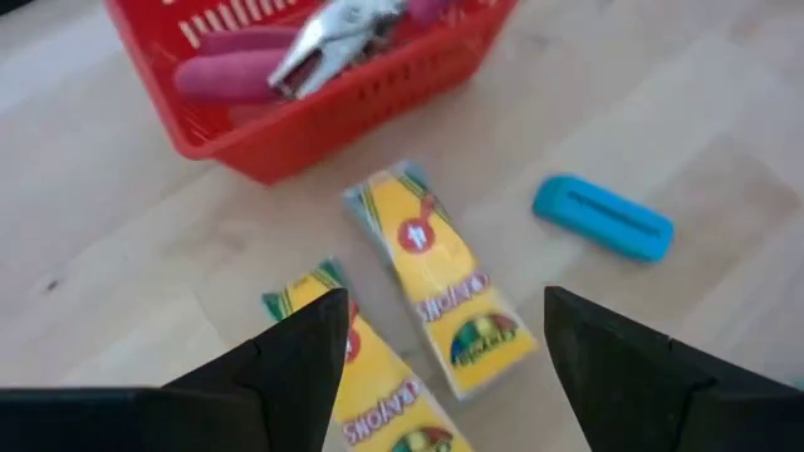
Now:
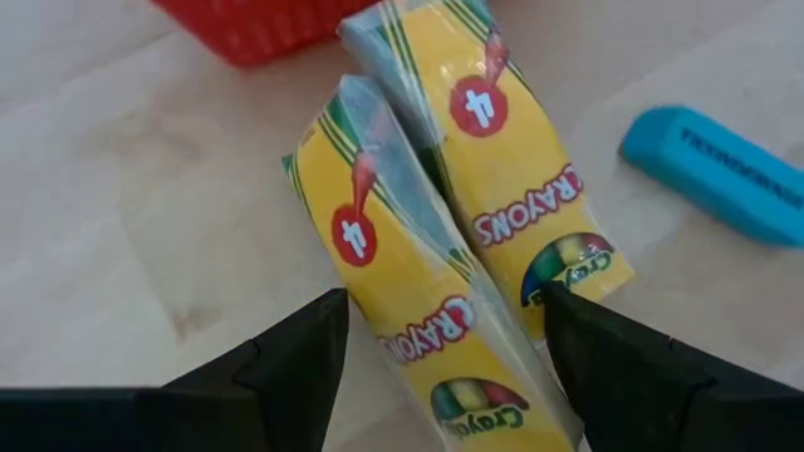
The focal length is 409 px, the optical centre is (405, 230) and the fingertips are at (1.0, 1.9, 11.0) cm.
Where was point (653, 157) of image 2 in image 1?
[553, 212]
